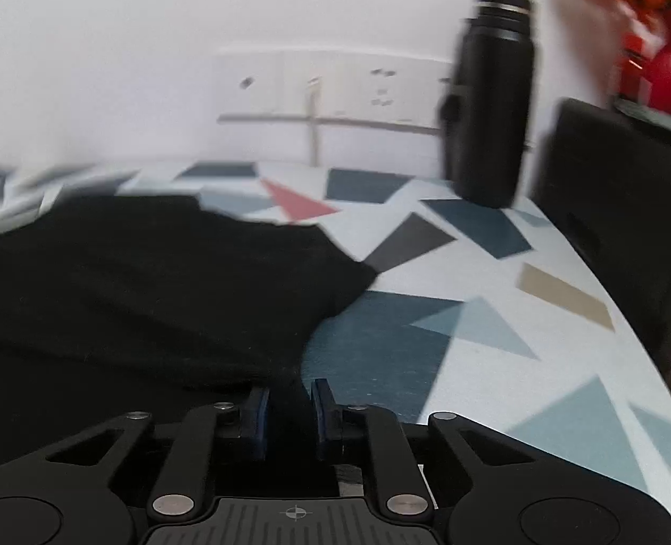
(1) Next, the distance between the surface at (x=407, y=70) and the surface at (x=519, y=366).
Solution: around 34.6 cm
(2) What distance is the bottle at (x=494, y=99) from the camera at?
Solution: around 33.4 cm
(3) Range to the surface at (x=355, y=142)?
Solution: around 44.6 cm
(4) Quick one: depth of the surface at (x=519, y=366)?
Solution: around 18.5 cm
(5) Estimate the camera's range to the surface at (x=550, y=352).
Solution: around 19.6 cm
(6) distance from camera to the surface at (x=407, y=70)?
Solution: around 39.9 cm
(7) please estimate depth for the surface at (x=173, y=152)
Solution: around 46.5 cm
